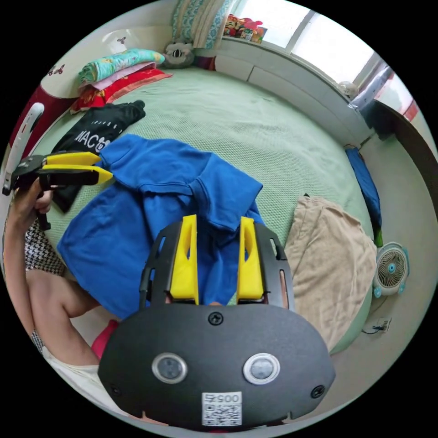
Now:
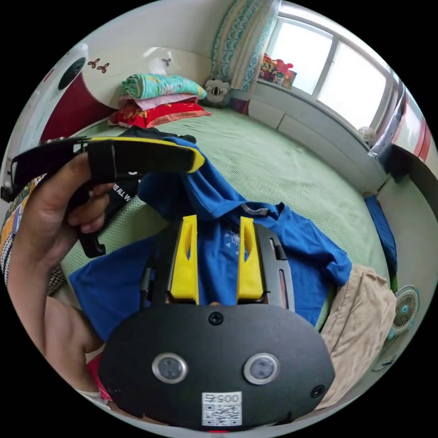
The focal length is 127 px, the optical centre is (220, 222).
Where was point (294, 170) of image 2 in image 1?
[256, 116]
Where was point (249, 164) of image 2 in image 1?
[201, 113]
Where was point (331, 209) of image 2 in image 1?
[295, 150]
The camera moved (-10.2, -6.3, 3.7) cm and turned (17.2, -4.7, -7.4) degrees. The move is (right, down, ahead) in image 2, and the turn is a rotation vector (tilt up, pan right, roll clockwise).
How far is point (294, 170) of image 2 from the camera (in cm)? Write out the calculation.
Same point in image 1: (256, 116)
Lens distortion: too large to triangulate
Depth by eye ≈ 55.4 cm
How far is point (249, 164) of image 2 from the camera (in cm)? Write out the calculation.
Same point in image 1: (201, 113)
Lens distortion: too large to triangulate
Depth by eye ≈ 45.4 cm
